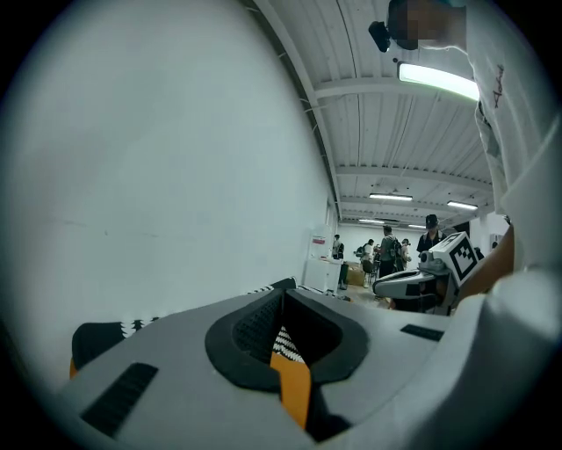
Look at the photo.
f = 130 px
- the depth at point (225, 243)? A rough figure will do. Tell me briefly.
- Somewhere near 0.64 metres.
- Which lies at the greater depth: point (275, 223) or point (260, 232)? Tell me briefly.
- Point (275, 223) is deeper.
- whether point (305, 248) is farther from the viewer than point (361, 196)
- No.
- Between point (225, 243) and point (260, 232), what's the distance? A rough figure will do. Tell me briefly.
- approx 0.30 metres
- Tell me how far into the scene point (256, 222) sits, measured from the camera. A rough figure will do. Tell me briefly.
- Its depth is about 0.86 metres.
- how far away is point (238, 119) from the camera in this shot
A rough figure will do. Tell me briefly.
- Estimated at 0.63 metres.
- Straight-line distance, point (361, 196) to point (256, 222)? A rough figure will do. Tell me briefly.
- roughly 4.21 metres
